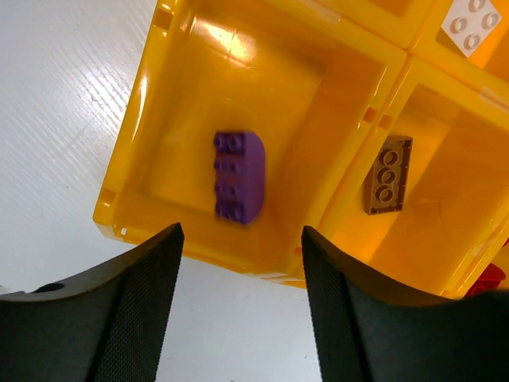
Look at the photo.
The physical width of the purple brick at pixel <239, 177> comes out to 3.6 centimetres.
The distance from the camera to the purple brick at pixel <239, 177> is 21.3 centimetres.
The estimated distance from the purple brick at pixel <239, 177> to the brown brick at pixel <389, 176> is 12.8 centimetres.
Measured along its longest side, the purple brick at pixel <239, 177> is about 6.5 centimetres.
